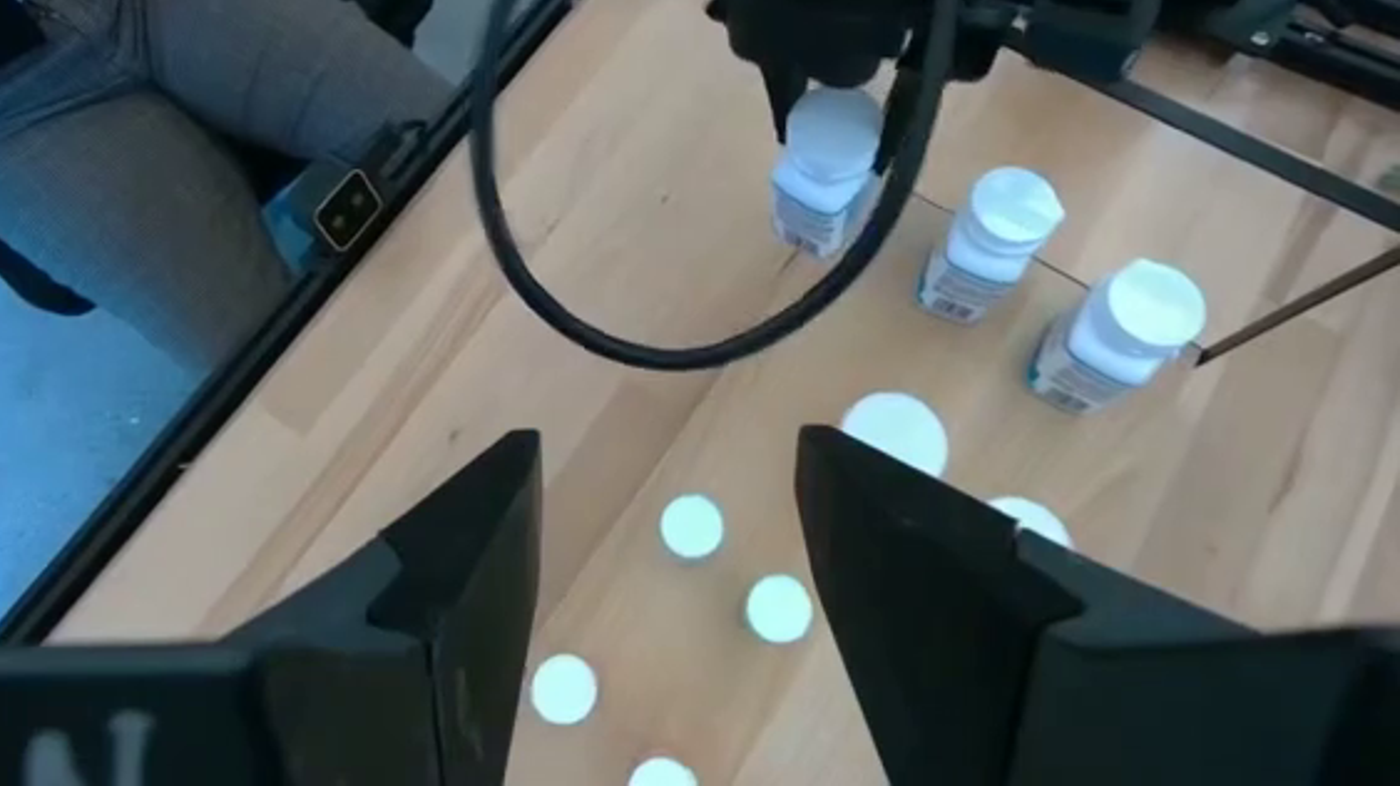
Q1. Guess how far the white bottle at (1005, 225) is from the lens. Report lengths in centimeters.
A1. 35.4cm

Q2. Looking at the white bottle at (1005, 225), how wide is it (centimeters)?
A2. 3.9cm

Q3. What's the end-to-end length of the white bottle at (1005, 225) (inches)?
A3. 3.4in

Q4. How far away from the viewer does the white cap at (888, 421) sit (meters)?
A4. 0.346m

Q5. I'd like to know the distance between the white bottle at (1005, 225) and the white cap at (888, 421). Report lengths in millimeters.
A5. 102mm

